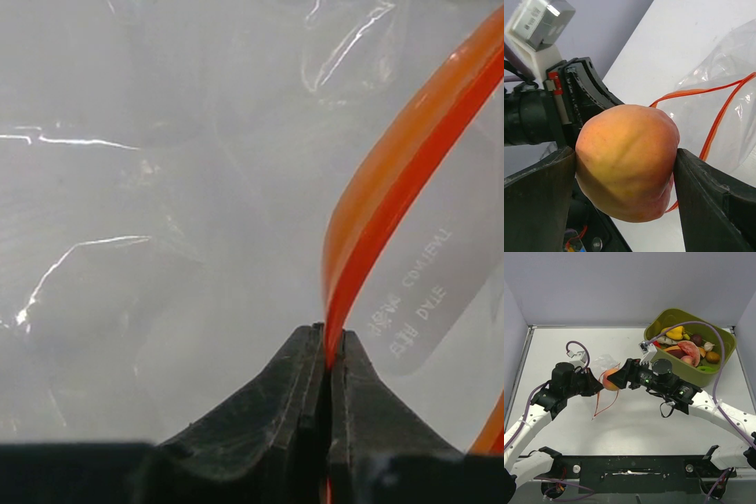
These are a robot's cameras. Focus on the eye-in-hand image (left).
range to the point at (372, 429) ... 8.3 centimetres
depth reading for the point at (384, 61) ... 37.0 centimetres
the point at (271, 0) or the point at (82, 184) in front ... the point at (82, 184)
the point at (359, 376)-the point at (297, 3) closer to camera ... the point at (359, 376)
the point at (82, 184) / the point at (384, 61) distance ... 19.7 centimetres
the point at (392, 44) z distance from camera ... 37.4 centimetres
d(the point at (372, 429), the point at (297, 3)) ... 31.7 centimetres
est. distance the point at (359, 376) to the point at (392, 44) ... 31.6 centimetres
